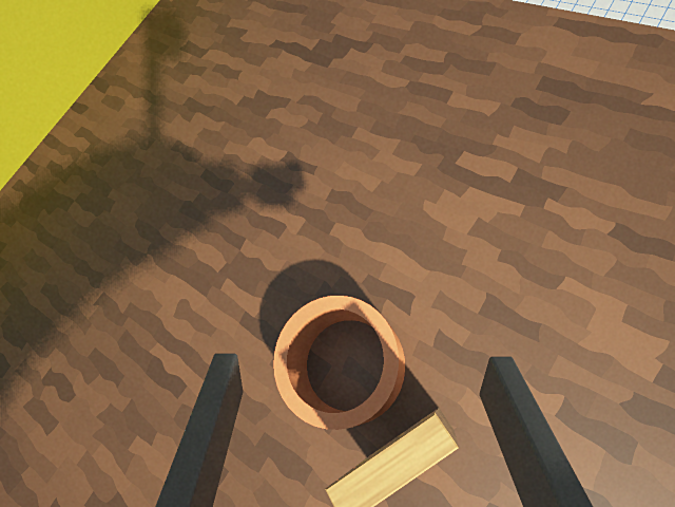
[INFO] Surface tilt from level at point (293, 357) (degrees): 90
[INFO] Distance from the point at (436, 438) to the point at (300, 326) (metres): 0.15
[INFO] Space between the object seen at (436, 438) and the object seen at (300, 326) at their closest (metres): 0.02
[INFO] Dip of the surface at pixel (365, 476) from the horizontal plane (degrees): 0
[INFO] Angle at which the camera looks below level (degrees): 65
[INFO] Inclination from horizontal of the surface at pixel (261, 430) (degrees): 0
